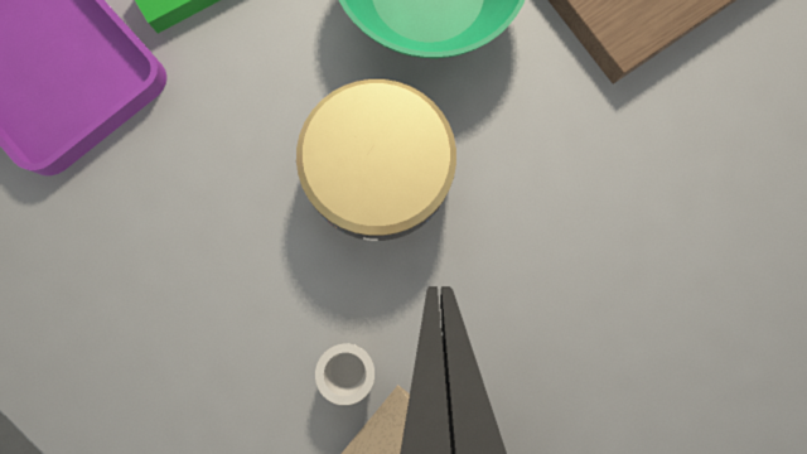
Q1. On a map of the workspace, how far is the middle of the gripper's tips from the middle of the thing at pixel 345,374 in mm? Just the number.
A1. 52

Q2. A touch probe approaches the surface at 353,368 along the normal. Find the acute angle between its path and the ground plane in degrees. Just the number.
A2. 90

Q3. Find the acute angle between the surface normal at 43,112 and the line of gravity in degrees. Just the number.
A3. 0

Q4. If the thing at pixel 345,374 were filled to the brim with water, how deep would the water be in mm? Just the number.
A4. 17

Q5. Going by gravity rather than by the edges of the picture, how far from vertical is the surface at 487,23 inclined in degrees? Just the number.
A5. 42

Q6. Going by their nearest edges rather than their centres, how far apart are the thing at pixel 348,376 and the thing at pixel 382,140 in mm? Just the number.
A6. 57

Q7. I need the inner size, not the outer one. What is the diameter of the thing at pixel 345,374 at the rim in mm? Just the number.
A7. 22

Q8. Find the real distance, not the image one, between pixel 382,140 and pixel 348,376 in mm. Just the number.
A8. 130

